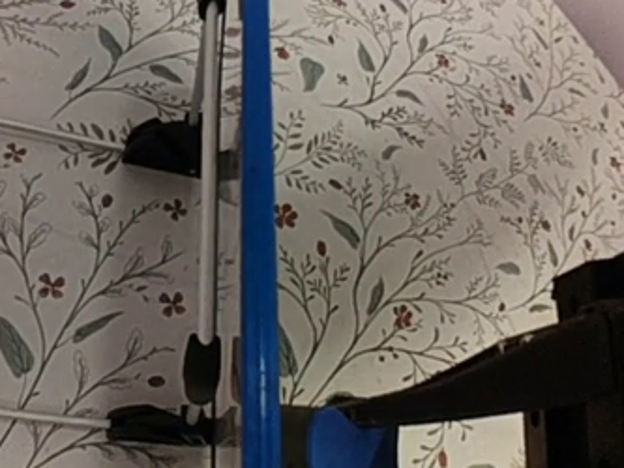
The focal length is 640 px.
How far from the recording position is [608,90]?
68.6 cm

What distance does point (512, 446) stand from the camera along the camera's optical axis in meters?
0.392

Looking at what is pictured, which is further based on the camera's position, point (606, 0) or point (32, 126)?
point (606, 0)

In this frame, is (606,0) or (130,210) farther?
(606,0)

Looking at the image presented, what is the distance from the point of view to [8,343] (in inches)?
10.56

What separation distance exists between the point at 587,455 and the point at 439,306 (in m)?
0.241

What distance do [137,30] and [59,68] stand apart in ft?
0.208

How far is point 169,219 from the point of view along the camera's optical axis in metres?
0.339

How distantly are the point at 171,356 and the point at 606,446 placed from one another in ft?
0.706

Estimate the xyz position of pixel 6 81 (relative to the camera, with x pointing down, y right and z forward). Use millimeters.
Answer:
(-83, -169, 319)

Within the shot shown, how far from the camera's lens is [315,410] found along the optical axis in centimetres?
14.5

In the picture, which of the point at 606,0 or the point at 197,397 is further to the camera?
the point at 606,0

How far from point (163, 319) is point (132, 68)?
0.515 ft

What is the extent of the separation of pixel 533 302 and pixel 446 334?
0.097 metres

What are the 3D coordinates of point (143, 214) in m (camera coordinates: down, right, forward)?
(-0.010, -0.090, 0.332)

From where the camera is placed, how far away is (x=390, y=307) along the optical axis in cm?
38.8

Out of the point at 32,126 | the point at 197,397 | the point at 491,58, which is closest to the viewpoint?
the point at 197,397

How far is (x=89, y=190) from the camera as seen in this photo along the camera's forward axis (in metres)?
0.321

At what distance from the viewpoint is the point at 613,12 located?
71.9cm

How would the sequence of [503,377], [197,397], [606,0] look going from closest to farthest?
1. [503,377]
2. [197,397]
3. [606,0]

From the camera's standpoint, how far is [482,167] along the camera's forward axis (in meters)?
0.494

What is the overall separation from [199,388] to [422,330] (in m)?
0.162

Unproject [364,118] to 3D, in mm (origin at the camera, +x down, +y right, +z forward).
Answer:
(-82, 38, 449)
